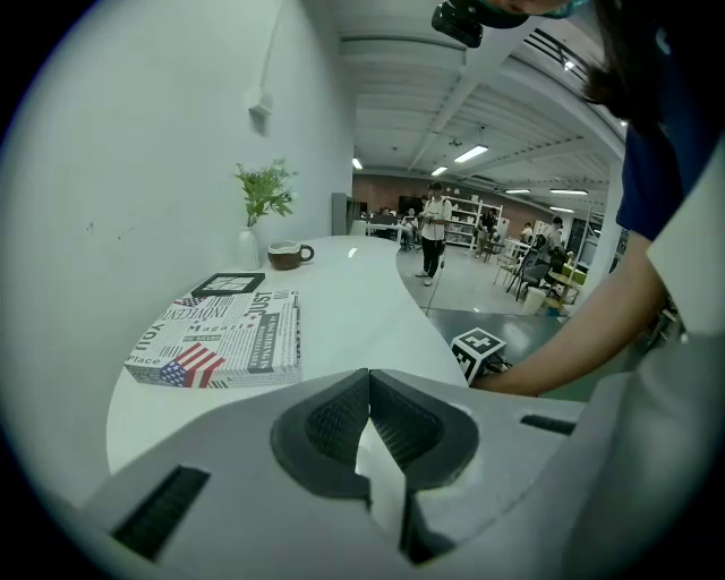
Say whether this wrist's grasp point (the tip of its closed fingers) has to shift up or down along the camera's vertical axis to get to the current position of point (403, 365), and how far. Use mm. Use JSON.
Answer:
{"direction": "down", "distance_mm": 50}

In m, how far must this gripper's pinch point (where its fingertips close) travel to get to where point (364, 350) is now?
0.131

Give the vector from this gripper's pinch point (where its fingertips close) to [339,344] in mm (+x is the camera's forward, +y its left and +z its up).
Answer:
(132, 46, -30)

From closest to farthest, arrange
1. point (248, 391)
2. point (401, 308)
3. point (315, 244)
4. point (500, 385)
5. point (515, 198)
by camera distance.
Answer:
point (248, 391), point (500, 385), point (401, 308), point (315, 244), point (515, 198)

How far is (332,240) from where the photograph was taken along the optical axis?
857 millimetres

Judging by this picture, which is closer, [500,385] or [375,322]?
[500,385]

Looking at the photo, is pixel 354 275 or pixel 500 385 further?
pixel 354 275

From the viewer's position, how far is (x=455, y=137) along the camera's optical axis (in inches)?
94.14

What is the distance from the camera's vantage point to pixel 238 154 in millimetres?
390

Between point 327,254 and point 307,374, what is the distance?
512 mm

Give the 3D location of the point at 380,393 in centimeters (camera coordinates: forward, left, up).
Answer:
(9.3, -0.9, -6.3)

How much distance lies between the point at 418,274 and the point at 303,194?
244.4 cm

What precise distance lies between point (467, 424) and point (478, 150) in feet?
12.032

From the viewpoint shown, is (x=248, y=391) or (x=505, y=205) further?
(x=505, y=205)

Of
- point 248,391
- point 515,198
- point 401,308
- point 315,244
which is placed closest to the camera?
point 248,391

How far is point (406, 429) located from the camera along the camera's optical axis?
71 mm

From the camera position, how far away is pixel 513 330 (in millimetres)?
1412

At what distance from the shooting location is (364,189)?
14.887 feet

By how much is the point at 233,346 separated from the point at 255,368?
4.8 cm

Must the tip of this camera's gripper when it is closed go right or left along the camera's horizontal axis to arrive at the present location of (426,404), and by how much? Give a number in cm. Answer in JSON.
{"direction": "right", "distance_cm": 1.9}

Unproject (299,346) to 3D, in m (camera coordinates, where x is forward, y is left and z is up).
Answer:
(0.229, 0.094, -0.083)

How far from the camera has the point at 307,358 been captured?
0.213 meters

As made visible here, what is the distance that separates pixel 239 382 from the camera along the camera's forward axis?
0.153 metres

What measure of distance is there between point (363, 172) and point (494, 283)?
4382mm

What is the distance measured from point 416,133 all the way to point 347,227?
2793mm

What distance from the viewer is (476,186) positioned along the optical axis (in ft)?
14.056

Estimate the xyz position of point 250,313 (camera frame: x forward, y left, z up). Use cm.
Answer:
(22.9, 17.2, -3.8)
